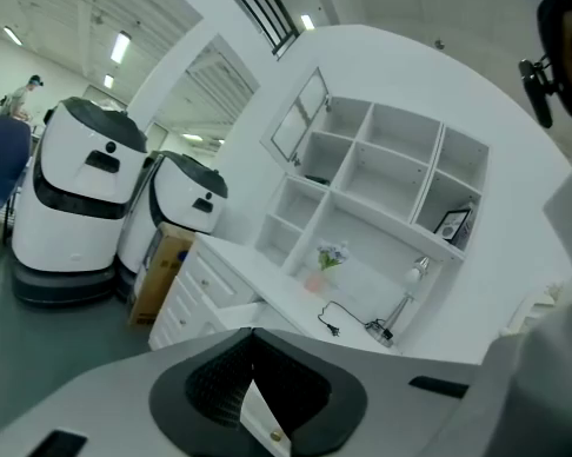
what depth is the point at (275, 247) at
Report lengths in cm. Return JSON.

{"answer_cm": 120.3}

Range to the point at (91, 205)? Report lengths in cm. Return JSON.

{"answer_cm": 52.0}

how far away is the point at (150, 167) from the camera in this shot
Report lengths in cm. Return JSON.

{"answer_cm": 97.6}

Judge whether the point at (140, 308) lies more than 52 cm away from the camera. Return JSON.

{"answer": true}

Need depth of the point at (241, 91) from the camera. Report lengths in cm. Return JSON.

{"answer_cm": 219.5}

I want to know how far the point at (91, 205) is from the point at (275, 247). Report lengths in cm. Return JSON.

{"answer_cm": 109.2}

